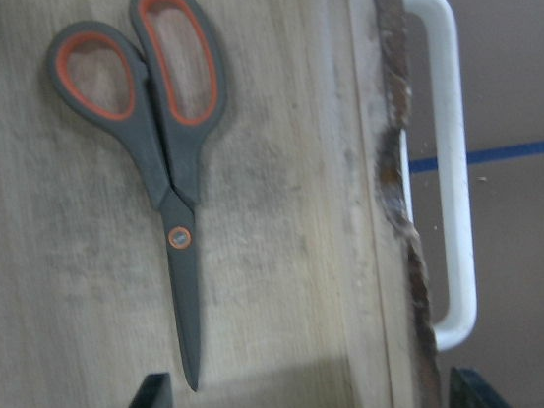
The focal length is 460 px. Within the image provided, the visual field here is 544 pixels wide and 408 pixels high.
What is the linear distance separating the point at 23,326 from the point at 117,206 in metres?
0.075

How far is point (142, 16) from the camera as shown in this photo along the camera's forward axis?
0.212m

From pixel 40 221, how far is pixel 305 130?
0.449 ft

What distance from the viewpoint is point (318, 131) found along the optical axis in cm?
23.4

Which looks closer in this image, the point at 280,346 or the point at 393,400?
the point at 393,400

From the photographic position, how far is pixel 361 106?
0.623 ft

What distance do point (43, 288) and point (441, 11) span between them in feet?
0.737

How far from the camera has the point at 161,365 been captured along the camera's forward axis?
0.758 feet

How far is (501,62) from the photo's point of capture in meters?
0.348

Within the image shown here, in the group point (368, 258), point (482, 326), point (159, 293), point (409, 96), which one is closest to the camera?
point (409, 96)

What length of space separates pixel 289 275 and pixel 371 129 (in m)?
0.090

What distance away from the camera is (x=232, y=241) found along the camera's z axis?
0.761ft

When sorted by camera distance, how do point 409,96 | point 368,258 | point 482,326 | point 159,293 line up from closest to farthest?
point 409,96, point 368,258, point 159,293, point 482,326

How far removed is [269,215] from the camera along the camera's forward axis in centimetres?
23.4

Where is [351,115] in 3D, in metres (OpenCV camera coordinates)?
(0.034, -0.038, 0.196)

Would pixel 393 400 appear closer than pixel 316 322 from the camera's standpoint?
Yes

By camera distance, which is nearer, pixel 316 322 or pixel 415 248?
pixel 415 248

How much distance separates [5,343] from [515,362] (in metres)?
0.368

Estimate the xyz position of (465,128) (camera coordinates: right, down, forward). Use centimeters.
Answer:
(14.9, -5.8, 35.2)

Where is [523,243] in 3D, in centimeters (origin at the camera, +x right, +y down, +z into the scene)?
(20.1, 3.1, 36.2)

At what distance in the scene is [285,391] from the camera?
0.783ft

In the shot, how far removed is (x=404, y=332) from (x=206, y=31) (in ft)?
0.527

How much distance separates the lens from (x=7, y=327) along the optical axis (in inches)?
8.69
